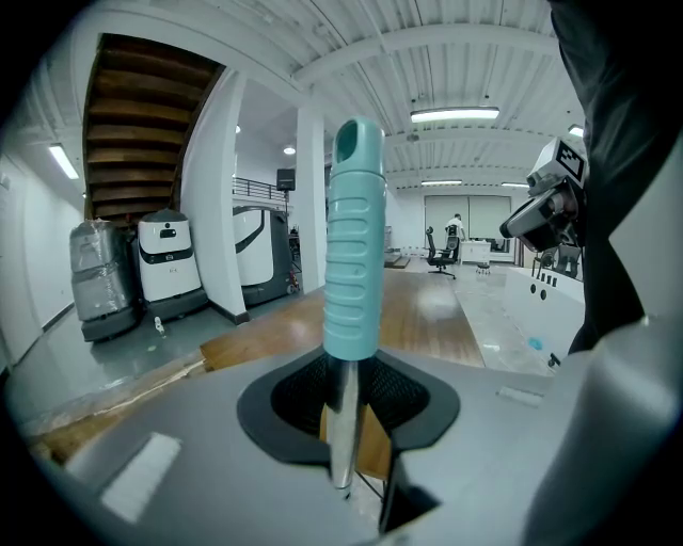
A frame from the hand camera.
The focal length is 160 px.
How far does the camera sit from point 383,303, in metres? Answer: 0.55 metres
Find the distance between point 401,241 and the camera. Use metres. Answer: 5.48 metres
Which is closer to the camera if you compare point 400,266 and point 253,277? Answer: point 253,277
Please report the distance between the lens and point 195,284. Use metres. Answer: 1.35 metres
